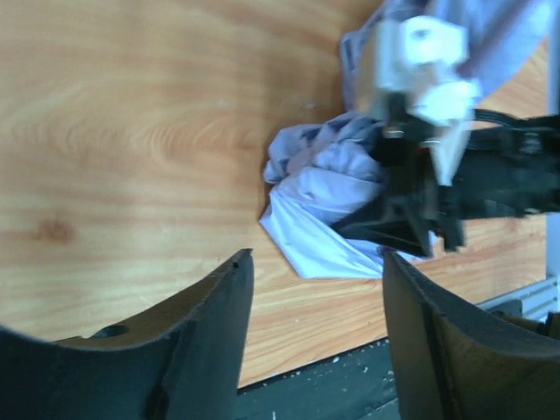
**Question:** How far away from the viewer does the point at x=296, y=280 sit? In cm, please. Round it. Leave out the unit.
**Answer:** 31

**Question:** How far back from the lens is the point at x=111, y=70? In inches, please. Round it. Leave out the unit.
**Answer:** 9

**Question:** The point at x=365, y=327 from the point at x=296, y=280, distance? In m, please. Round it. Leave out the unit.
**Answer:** 0.10

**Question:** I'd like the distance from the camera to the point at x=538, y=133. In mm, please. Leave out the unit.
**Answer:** 192

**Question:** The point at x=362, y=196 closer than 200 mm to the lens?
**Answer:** No.

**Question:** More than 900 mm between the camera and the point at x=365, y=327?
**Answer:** No.

